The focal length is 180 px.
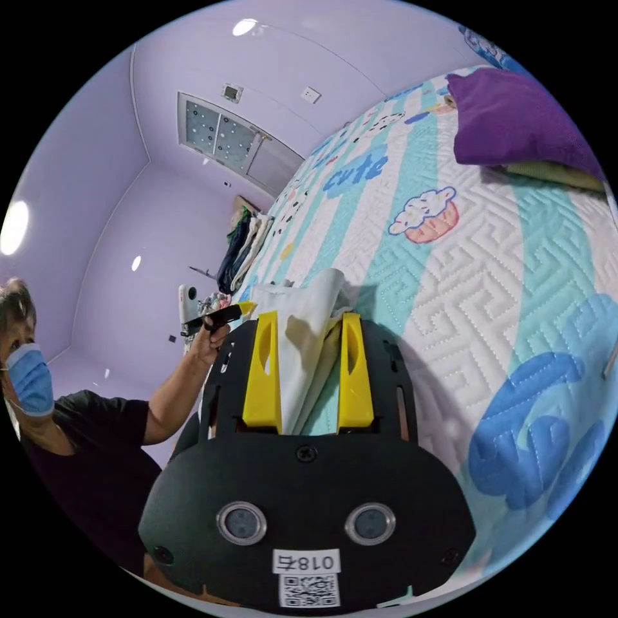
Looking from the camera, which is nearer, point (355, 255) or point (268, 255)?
point (355, 255)

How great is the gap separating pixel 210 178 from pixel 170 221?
0.930 m

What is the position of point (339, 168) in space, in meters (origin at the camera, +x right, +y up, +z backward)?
(0.078, 0.408, -0.403)

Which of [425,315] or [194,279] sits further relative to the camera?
[194,279]

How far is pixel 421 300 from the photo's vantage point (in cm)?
12.1

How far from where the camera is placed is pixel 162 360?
2310mm

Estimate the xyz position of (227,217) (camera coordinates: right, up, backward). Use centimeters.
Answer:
(-138.1, 160.9, -255.5)

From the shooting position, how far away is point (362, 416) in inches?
2.37

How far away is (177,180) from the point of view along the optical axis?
1987 mm

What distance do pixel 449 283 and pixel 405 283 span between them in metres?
0.038

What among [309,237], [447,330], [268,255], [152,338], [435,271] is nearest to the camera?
[447,330]

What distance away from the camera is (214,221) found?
246.5cm

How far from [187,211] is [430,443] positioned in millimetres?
3425

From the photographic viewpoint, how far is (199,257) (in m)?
2.457

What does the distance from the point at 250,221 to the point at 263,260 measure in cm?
33.1

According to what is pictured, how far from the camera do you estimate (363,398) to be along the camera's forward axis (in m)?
0.067

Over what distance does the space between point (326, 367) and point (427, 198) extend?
0.197 meters

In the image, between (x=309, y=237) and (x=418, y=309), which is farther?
(x=309, y=237)

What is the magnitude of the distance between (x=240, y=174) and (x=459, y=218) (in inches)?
99.02

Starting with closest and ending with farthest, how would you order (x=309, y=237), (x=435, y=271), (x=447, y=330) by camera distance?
(x=447, y=330), (x=435, y=271), (x=309, y=237)

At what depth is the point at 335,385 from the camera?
14.9 cm

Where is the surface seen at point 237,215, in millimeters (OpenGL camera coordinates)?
(-1110, 1500, -2346)

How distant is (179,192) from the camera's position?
2.061m
